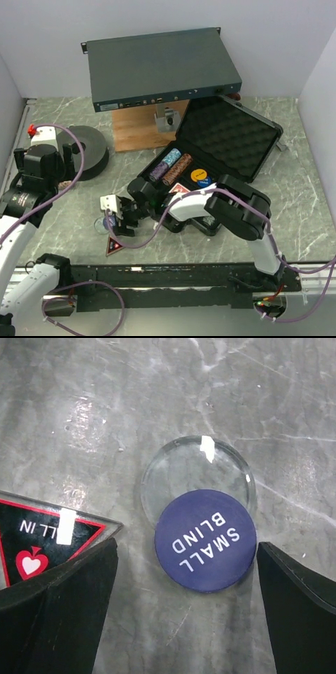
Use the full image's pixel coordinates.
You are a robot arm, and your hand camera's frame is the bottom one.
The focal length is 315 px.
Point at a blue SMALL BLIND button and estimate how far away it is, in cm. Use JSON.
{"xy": [205, 541], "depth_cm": 14.4}
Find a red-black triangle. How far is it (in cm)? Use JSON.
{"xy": [33, 544], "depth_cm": 14.6}
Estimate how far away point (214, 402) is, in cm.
17.4
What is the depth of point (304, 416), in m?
0.178
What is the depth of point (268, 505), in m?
0.166
